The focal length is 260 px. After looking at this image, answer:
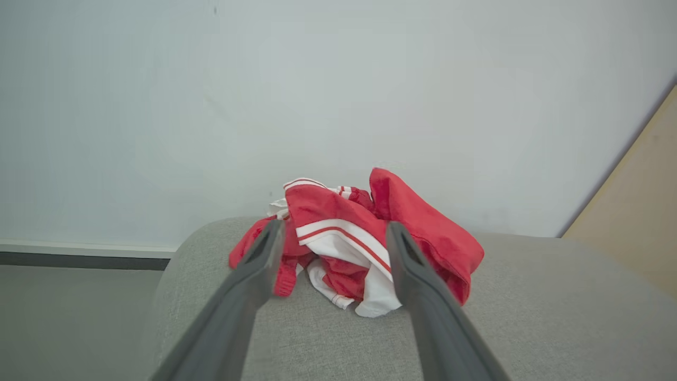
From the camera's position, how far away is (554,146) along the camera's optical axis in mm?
803

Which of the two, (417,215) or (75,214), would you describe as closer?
(417,215)

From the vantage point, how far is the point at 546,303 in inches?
13.02

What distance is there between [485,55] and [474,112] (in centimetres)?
13.1

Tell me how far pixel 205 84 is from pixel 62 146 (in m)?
0.297

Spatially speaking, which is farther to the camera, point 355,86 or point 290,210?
point 355,86

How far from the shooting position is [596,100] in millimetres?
745

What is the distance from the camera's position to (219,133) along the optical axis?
0.528 meters

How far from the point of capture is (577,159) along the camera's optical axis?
2.860 feet

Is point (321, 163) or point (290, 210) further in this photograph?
point (321, 163)

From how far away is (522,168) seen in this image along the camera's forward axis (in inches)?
32.18

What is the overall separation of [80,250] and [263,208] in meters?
0.420

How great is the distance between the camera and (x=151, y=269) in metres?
0.645

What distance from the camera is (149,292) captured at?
0.596 m

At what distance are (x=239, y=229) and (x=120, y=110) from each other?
0.352 m

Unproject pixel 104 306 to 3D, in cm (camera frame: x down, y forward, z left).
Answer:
(21.0, 53.7, 50.6)

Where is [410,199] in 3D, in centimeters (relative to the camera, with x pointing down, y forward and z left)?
(-1.1, 26.0, -7.3)

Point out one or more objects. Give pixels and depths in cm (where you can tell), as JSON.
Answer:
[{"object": "clothing", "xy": [423, 228], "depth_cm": 23.4}, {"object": "seat", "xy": [529, 296], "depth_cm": 33.8}, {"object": "tan panel", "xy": [629, 221]}]
